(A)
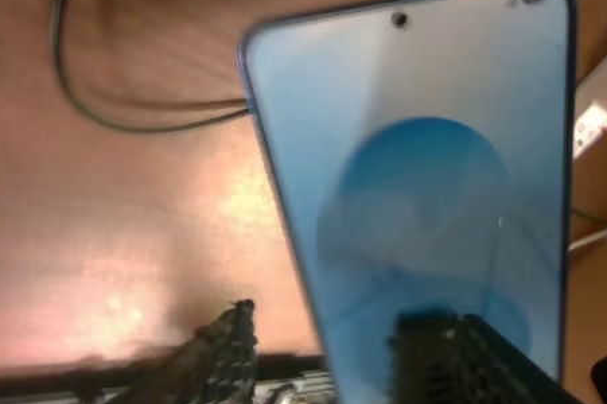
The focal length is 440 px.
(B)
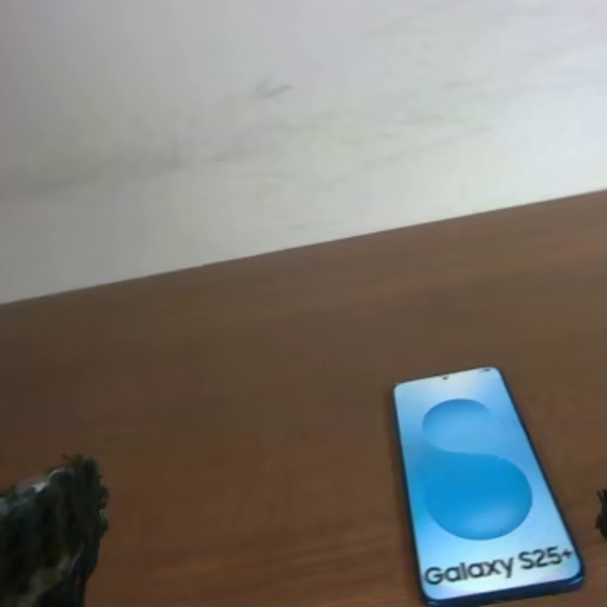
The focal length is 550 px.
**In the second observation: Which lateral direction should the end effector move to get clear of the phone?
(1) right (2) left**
2

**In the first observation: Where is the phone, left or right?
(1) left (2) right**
2

